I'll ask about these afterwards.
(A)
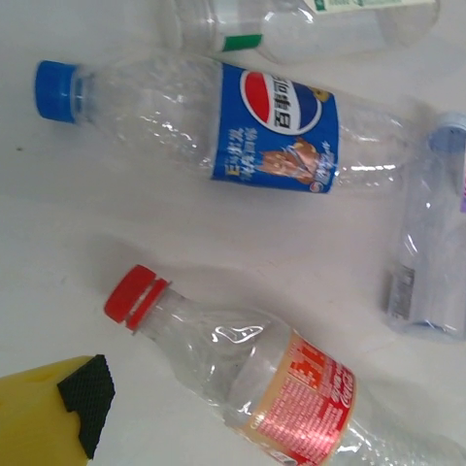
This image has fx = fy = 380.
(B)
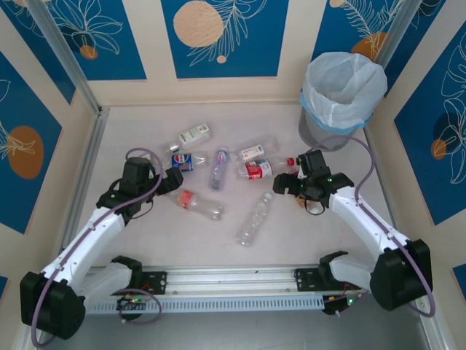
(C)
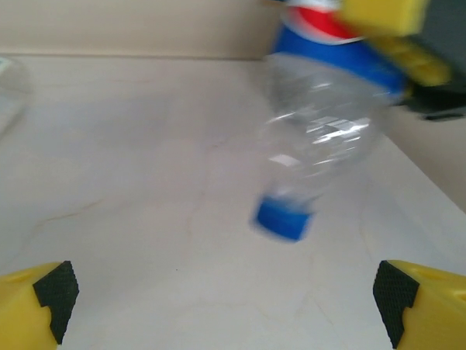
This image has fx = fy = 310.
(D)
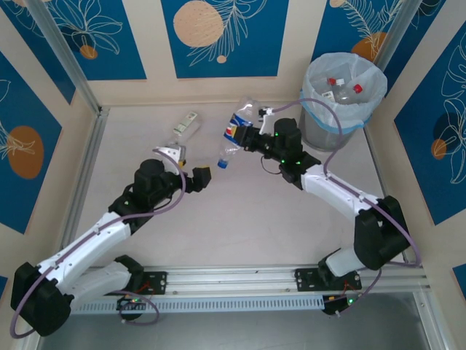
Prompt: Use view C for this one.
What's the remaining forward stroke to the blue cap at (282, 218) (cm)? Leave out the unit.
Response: 6.6

